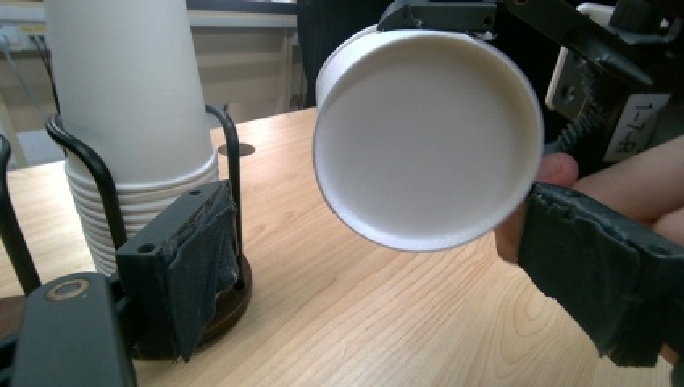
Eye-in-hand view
- Estimate the distance from the camera to the point at column 223, row 321.
[A] 22.3 centimeters
[B] 11.6 centimeters
- A
- I'm wondering how far the white paper cup seen at column 428, row 137 is from the point at column 381, row 54.
[A] 1.4 centimeters
[B] 2.4 centimeters
[C] 0.8 centimeters
[D] 0.4 centimeters
- B
- please estimate depth for the tabletop seen at column 347, row 315
[A] 50.0 centimeters
[B] 12.5 centimeters
[C] 25.0 centimeters
[D] 99.7 centimeters
- C
- Camera distance of the white paper cup seen at column 428, row 137?
[A] 37.1 centimeters
[B] 9.2 centimeters
[C] 18.5 centimeters
[D] 4.6 centimeters
- B
- For this image, is the camera closer to the point at column 381, row 54 or not, when compared with the point at column 16, row 212?
[A] No
[B] Yes
- B
- Q: distance between the tabletop seen at column 347, row 315 and the point at column 449, row 149?
[A] 63.8 centimeters
[B] 34.6 centimeters
[C] 18.7 centimeters
[D] 117.7 centimeters
- C
